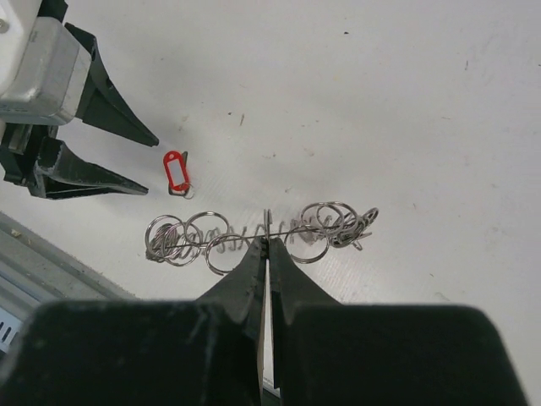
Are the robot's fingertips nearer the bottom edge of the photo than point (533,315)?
No.
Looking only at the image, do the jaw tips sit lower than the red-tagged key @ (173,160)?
Yes.
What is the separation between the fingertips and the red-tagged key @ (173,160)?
That's about 26.3 centimetres.
